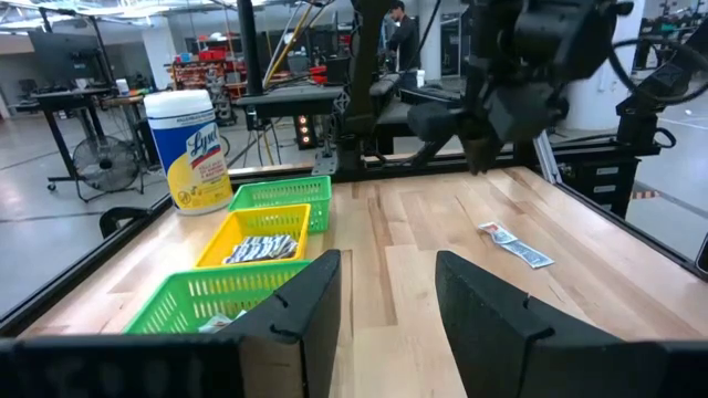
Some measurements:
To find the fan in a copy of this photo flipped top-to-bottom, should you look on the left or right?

Left

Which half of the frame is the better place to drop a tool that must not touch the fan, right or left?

Right

